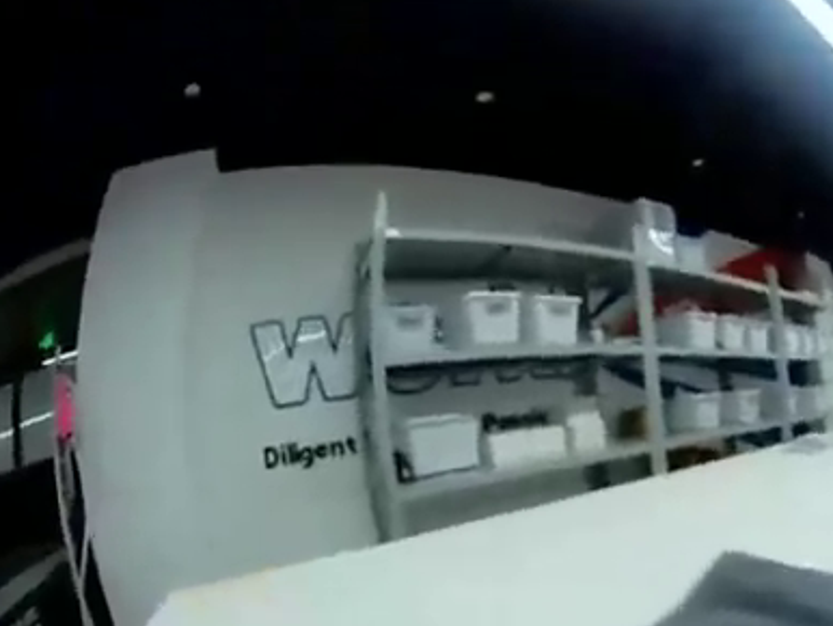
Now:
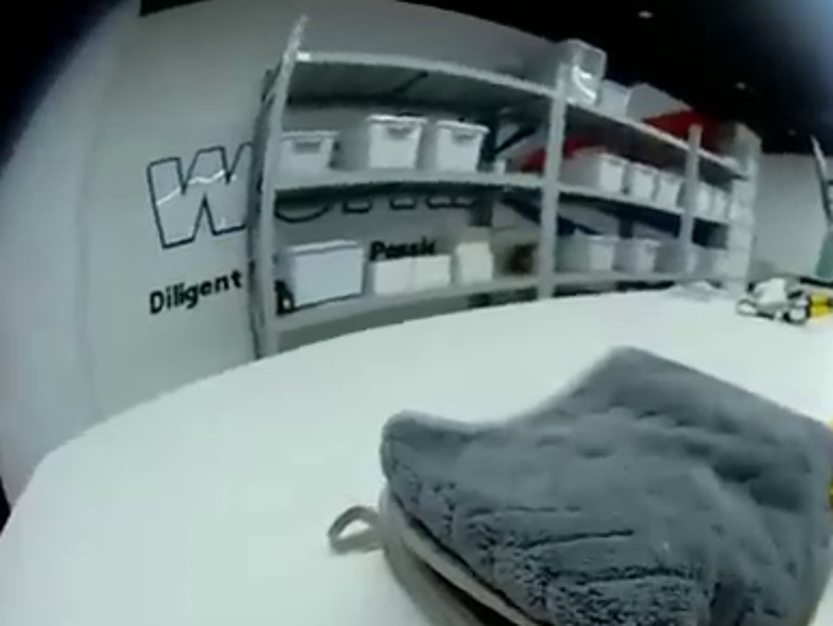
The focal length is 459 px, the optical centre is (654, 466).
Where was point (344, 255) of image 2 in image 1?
[459, 428]
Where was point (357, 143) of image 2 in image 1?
[459, 321]
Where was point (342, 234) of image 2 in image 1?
[454, 407]
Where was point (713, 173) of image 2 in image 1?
[795, 311]
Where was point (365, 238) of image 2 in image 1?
[477, 410]
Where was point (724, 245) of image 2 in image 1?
[819, 380]
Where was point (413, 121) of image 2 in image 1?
[508, 296]
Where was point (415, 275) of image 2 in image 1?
[531, 447]
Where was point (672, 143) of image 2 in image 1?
[752, 289]
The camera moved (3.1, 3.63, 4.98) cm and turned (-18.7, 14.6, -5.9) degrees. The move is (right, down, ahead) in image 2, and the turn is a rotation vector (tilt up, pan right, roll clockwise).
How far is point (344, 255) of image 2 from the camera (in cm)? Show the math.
In image 1: (459, 428)
Lens distortion: too large to triangulate
Depth ≈ 161.4 cm
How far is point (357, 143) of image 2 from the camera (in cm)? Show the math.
In image 1: (459, 321)
Lens distortion: too large to triangulate
Depth ≈ 128.6 cm
